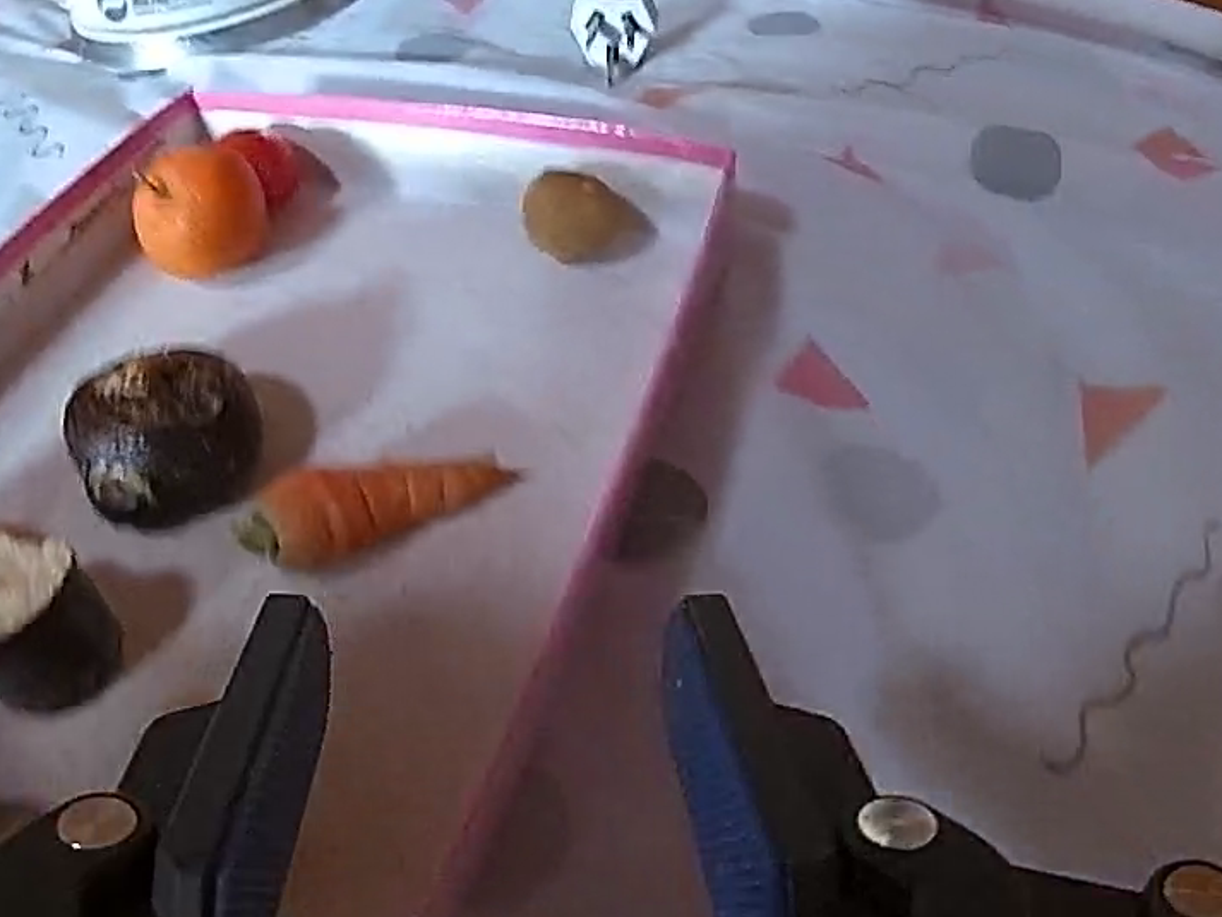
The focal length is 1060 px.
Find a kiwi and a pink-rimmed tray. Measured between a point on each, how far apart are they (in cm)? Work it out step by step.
Kiwi: pixel (578, 215), depth ≈ 28.2 cm
Pink-rimmed tray: pixel (396, 323), depth ≈ 28.1 cm
Difference in the image plane ≈ 5.7 cm
Depth difference = 28.2 − 28.1 = 0.1 cm
Straight-line distance = √(difference in the image plane² + depth difference²) = √(5.7² + 0.1²) = 5.7 cm
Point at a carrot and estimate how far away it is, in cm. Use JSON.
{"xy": [311, 516], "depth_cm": 20.9}
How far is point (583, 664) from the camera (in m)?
0.199
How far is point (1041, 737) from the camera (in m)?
0.178
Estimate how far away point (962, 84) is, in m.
0.363
